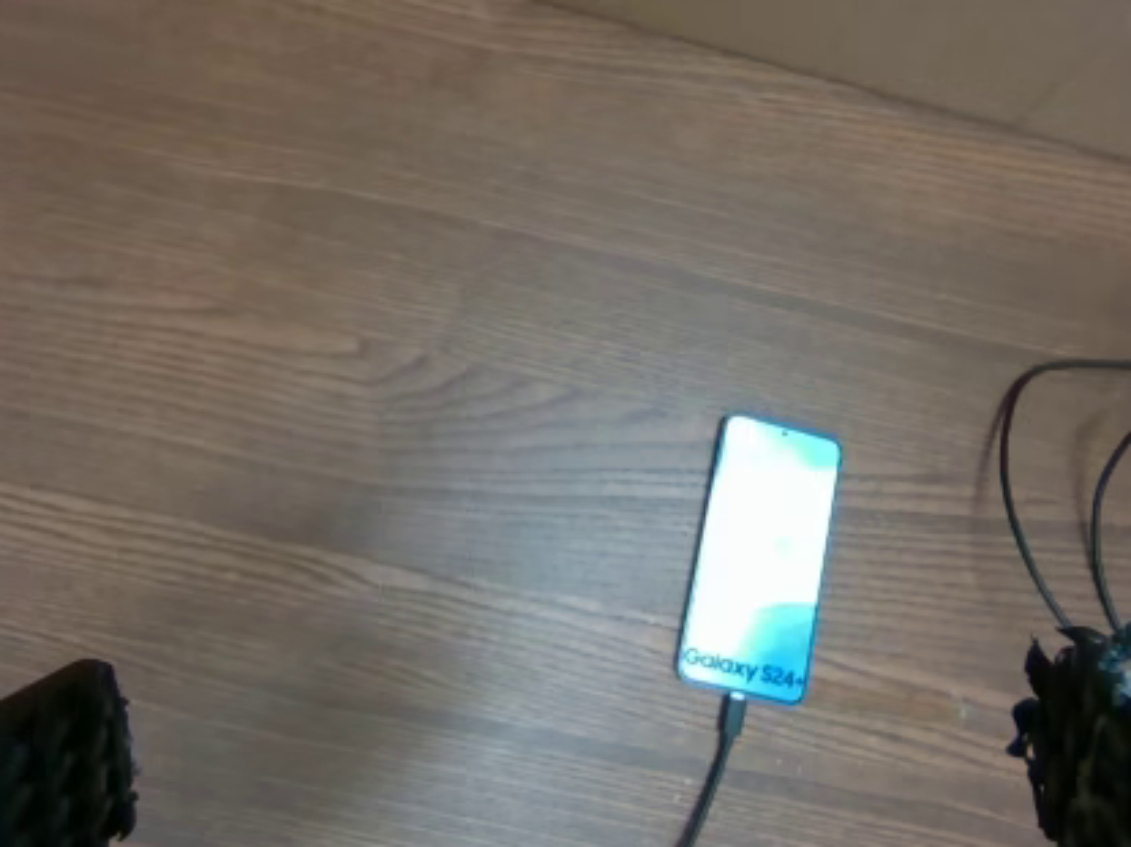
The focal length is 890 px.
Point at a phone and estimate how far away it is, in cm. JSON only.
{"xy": [745, 654], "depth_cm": 50.0}
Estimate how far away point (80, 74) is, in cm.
53.1
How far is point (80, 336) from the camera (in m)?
0.495
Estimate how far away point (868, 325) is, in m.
0.567
